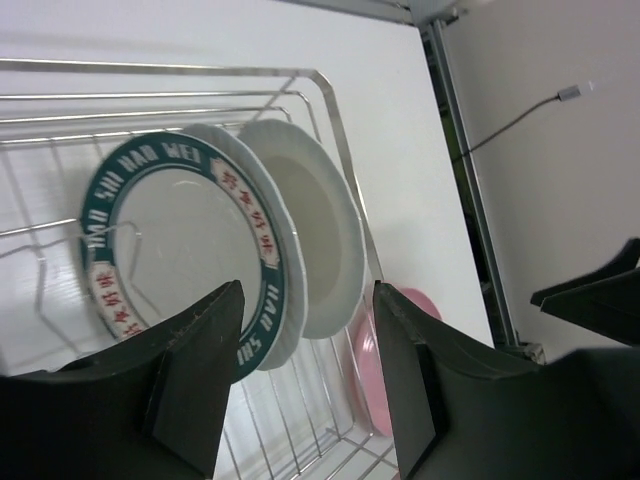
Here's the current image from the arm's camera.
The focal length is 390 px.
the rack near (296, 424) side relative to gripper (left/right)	Left
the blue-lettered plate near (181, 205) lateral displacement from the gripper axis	Left: 89 mm
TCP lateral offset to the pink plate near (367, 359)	Right: 64 mm
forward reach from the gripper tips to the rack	39 mm
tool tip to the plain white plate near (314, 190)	139 mm
